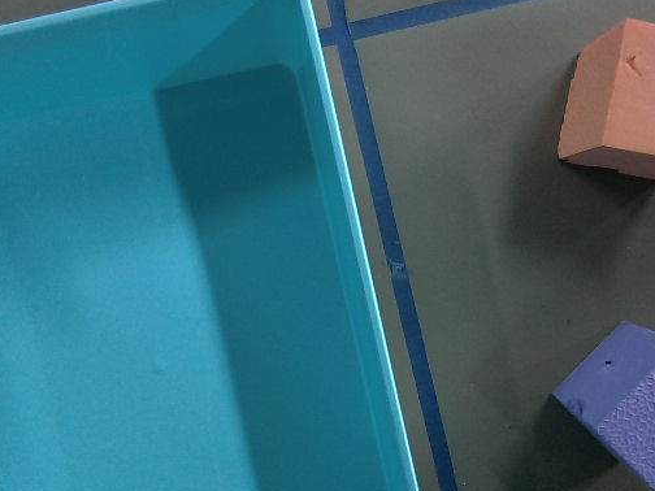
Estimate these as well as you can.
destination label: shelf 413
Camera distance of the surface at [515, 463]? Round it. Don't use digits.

fourteen inches

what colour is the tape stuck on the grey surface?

the tape is blue.

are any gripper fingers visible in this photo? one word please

no

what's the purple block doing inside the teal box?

the purple block isn't in the box, it's on the grey surface outside it.

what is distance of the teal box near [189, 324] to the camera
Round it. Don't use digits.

thirteen inches

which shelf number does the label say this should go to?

it should go to shelf 413.

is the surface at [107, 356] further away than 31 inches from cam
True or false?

false

